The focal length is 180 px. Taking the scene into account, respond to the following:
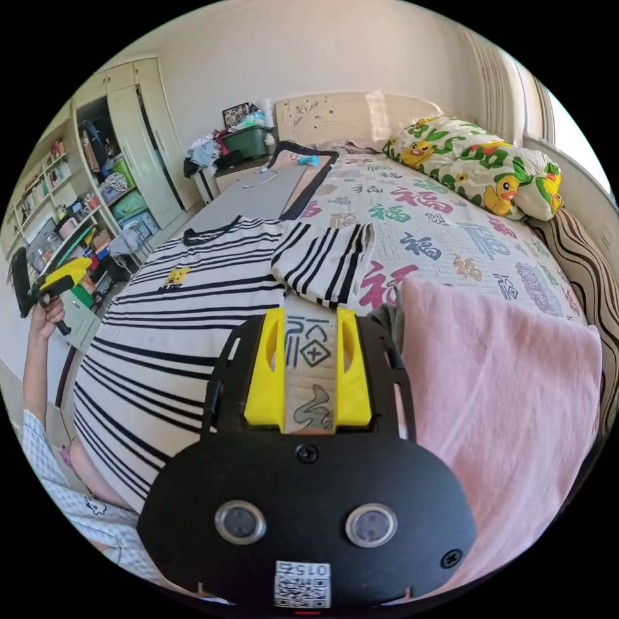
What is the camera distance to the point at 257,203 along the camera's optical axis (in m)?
0.58

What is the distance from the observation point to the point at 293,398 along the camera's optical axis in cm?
20.4

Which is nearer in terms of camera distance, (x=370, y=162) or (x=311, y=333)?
(x=311, y=333)

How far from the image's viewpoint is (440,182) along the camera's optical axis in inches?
23.25

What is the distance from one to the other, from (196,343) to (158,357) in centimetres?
8.6

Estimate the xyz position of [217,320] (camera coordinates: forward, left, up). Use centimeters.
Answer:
(27.4, 14.6, -1.0)

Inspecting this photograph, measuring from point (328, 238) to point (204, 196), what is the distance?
2181 mm

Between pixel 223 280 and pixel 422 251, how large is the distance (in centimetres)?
39.5

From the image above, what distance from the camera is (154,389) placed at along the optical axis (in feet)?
0.70

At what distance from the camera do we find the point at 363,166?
0.80 metres

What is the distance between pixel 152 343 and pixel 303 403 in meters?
0.30

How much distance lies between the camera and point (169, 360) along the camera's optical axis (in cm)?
24.1

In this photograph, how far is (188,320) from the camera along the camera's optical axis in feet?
0.93

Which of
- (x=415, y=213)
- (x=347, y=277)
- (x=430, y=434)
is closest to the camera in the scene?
(x=430, y=434)

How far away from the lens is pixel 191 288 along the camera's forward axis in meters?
0.33

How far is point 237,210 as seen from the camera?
1.884 ft

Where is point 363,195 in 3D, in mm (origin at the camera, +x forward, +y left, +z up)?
(504, -180, 383)

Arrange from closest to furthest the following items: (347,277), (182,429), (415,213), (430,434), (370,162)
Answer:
(430,434) → (182,429) → (347,277) → (415,213) → (370,162)

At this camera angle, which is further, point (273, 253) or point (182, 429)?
point (273, 253)

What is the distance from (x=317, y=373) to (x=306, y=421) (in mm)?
59

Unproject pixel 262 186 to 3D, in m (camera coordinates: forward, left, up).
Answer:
(0.733, 0.220, 0.608)

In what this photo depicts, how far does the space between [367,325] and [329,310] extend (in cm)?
16.6

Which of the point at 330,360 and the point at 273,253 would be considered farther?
the point at 273,253
